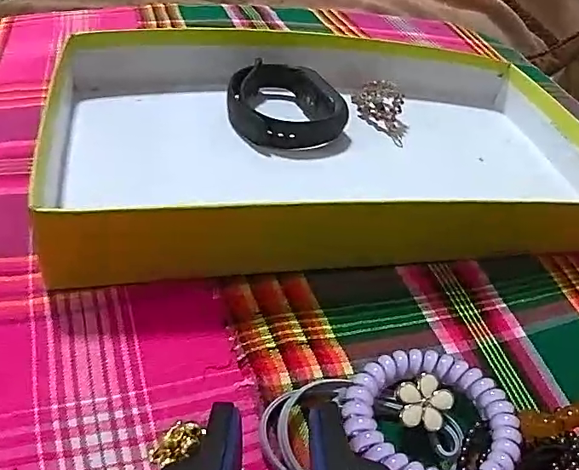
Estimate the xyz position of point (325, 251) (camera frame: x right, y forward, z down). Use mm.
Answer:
(13, 184, 6)

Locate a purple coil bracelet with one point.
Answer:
(427, 428)

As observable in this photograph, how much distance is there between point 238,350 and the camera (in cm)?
15.9

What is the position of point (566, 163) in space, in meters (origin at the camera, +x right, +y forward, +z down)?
(0.169, 0.286, -0.047)

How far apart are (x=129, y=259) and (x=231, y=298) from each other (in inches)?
1.43

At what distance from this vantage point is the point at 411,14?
0.642 m

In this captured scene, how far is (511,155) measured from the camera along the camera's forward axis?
0.953ft

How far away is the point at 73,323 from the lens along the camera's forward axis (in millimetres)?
154

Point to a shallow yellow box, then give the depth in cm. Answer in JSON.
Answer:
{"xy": [328, 240], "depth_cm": 18.0}

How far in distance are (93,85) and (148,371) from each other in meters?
0.177

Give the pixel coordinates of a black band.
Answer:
(286,104)

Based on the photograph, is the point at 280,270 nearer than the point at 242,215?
No

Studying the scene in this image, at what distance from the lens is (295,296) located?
0.180m

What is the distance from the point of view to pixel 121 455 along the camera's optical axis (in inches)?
4.96

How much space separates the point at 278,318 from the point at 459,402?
0.065 metres

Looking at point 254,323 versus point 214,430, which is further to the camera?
point 254,323

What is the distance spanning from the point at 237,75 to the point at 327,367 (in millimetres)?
163

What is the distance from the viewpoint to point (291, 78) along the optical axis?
27.7cm

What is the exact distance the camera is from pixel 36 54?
0.292 m

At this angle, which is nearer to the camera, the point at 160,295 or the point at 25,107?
the point at 160,295
